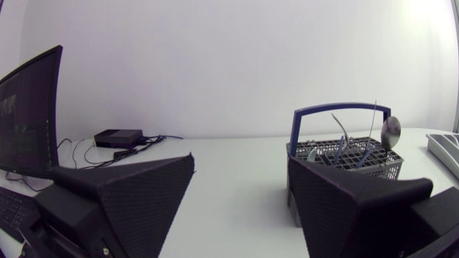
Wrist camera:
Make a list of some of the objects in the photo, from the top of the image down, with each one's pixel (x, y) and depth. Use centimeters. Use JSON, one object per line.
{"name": "small black box", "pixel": [126, 139], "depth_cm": 67.2}
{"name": "dishwasher cutlery basket", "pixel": [378, 163], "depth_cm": 28.2}

